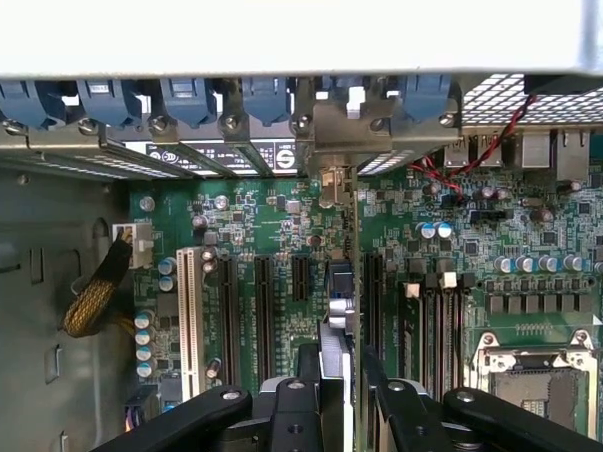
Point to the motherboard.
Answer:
(278, 232)

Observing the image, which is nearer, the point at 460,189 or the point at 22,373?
the point at 22,373

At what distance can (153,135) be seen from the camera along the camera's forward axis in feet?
0.369

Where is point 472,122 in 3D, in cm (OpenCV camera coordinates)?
(7.9, -4.8, 18.1)

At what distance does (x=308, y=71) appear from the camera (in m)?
0.070

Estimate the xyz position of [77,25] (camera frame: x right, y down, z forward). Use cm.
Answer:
(-3.9, -3.4, 6.8)

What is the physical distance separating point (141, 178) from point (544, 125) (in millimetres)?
204

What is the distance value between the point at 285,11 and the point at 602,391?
0.276m

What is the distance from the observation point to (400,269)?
0.224 meters

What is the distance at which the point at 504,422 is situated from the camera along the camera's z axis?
0.280 feet

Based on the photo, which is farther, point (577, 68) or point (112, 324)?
point (112, 324)

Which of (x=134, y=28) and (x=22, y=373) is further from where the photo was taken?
(x=22, y=373)

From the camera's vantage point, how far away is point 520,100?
144 millimetres

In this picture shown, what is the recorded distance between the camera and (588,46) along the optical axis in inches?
2.79

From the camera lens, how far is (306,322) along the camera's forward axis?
0.736ft

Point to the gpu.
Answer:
[341,321]

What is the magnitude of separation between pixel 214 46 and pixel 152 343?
19.4cm

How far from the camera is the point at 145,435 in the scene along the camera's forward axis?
0.265 ft

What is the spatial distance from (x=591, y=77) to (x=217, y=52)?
7.1cm
